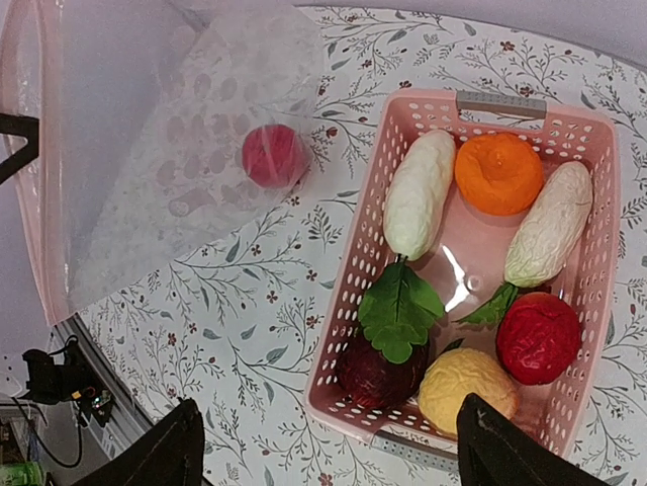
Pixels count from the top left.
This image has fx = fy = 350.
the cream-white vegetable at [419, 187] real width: 5.1 cm.
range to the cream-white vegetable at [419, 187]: 28.5 cm.
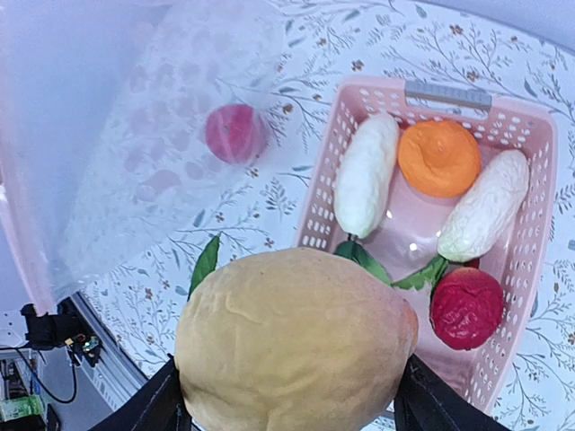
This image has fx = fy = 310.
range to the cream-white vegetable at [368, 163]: 27.4 cm.
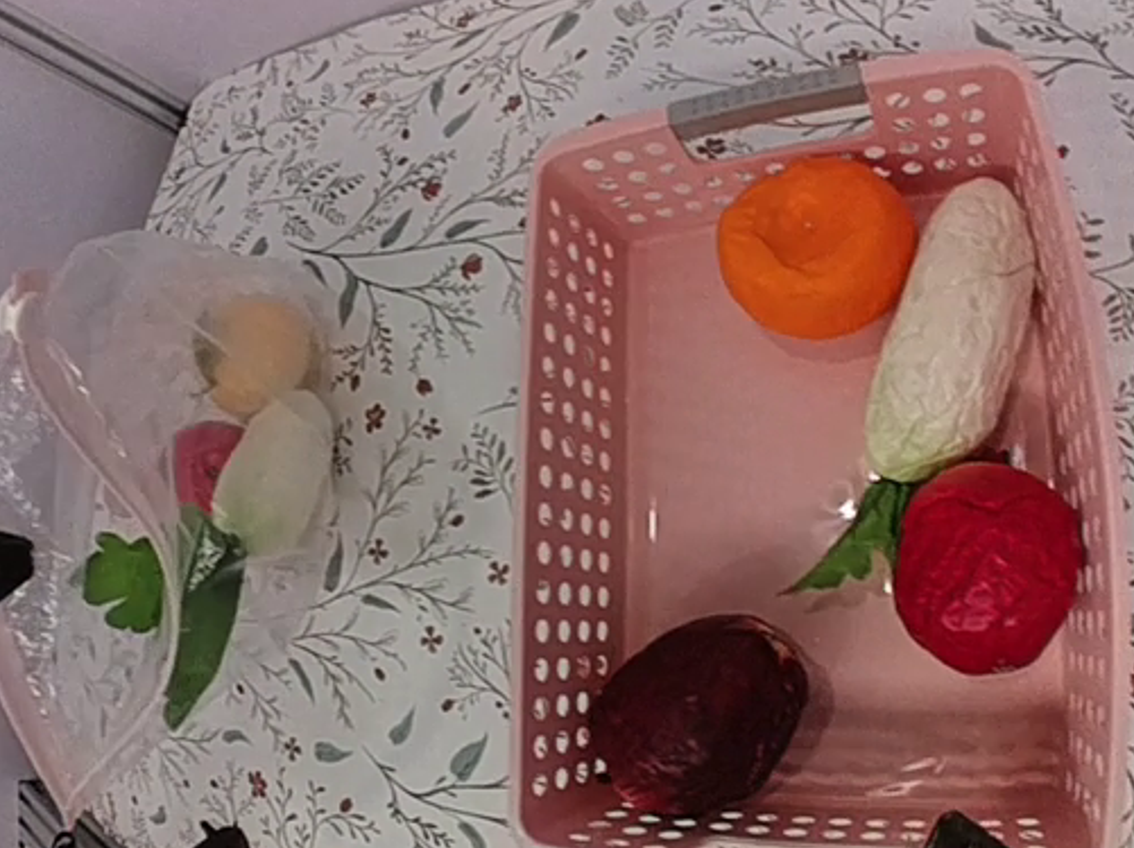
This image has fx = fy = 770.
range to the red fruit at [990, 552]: 22.0 cm.
